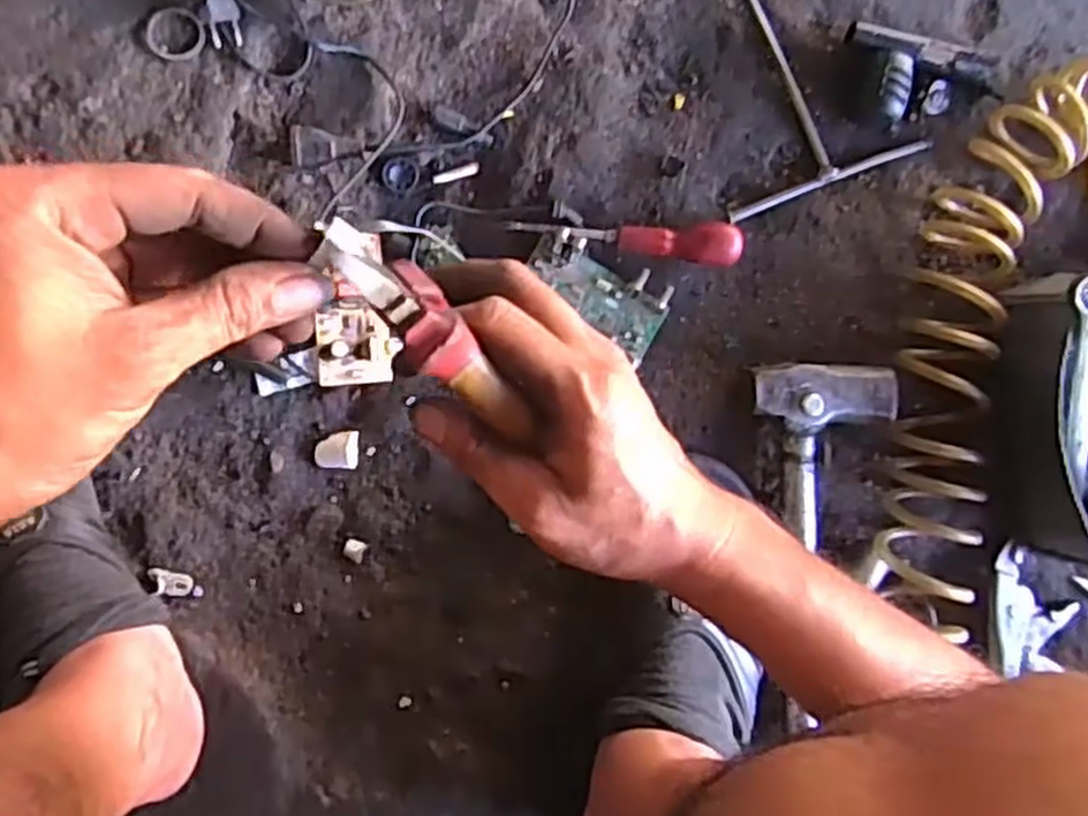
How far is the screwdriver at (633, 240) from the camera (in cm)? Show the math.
Opposite edges: (509, 230), (741, 230)
True size parallel to the image plane ≈ 17.4 cm
Apparent size = 741 - 509 = 232 px
Focal length ≈ 860 px
Distance = focal length × true size / apparent size = 860 × 17.4 / 232 = 64.5 cm
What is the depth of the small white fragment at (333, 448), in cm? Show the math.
Opposite edges: (313, 451), (359, 451)
True size parallel to the image plane ≈ 3.4 cm
Apparent size = 359 - 313 = 46 px
Distance = focal length × true size / apparent size = 860 × 3.4 / 46 = 63.6 cm
